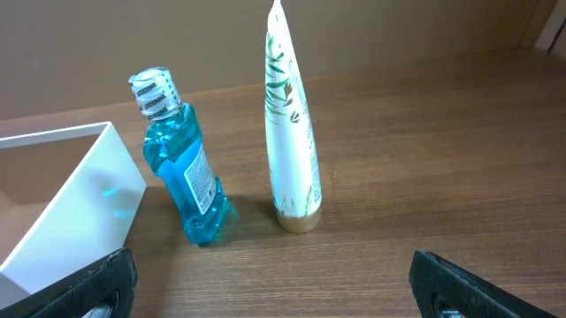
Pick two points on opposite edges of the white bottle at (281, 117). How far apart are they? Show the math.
Actual size ≈ 3.4 cm
Edge pixels: (265, 119), (308, 114)
Size in pixels = √((308 − 265)² + (119 − 114)²) = 43 px
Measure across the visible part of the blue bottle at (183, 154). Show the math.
Actual size ≈ 5.0 cm
Edge pixels: (150, 167), (202, 147)
Size in pixels = √((202 − 150)² + (167 − 147)²) = 56 px
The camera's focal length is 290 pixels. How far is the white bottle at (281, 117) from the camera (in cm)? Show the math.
Distance = focal length × actual size / size in pixels = 290 × 3.4 / 43 = 22.9 cm
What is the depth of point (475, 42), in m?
0.588
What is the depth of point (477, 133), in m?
0.391
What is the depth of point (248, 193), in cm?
35.5
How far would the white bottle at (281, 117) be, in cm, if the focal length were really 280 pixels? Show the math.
Distance = focal length × actual size / size in pixels = 280 × 3.4 / 43 = 22.1 cm
